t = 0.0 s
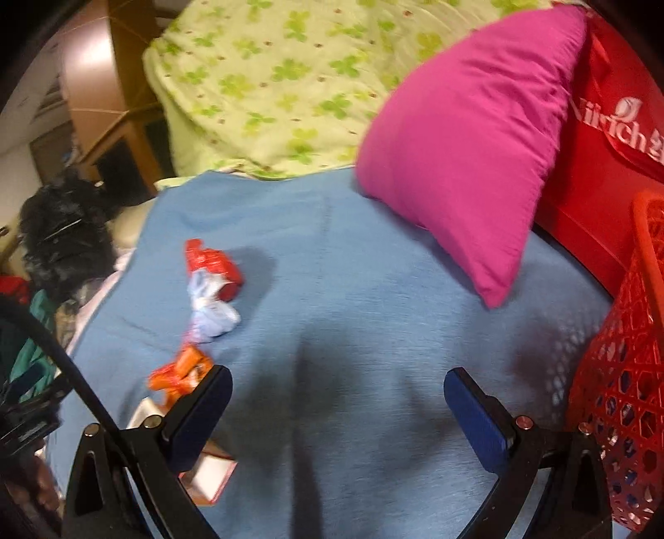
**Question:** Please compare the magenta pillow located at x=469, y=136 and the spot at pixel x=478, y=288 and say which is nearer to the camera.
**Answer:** The magenta pillow located at x=469, y=136.

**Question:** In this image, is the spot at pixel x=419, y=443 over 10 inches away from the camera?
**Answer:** No.

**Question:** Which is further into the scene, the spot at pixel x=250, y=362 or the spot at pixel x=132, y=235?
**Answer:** The spot at pixel x=132, y=235.

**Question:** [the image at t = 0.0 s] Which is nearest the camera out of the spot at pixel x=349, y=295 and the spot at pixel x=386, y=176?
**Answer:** The spot at pixel x=349, y=295.

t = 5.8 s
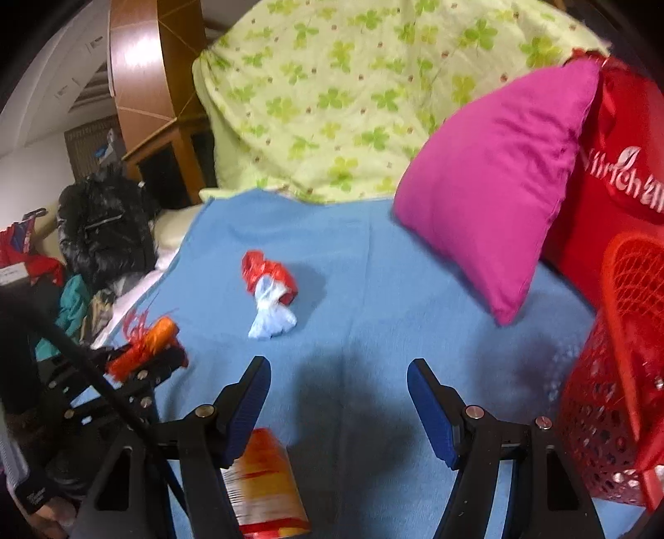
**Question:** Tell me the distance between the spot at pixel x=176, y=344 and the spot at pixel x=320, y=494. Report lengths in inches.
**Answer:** 6.3 inches.

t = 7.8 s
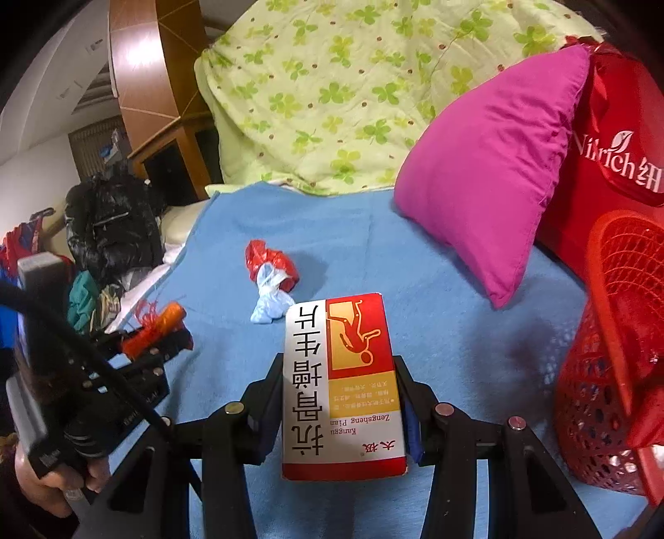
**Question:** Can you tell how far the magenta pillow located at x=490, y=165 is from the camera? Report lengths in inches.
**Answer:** 8.6 inches.

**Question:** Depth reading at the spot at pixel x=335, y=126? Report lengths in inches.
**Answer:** 30.3 inches.

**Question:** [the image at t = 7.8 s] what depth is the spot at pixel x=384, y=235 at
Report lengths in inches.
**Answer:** 16.2 inches.

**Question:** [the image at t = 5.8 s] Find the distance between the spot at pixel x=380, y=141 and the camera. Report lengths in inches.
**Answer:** 28.7 inches.

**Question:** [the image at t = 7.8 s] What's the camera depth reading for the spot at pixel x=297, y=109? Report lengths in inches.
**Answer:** 29.8 inches.

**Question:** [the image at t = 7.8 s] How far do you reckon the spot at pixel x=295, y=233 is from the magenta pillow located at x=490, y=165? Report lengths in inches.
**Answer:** 15.2 inches.

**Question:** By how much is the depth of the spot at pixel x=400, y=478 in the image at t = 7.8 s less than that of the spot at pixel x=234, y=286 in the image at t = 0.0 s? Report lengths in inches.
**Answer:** 5.1 inches.

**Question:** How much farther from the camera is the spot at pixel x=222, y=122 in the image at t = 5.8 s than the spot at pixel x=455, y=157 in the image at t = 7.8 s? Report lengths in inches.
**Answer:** 21.3 inches.

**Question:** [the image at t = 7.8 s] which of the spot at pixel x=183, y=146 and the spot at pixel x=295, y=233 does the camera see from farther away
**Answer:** The spot at pixel x=183, y=146.

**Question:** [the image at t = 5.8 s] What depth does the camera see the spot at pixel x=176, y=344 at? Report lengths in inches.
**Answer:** 6.5 inches.

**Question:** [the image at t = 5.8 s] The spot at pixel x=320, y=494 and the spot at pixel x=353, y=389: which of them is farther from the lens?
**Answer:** The spot at pixel x=353, y=389.

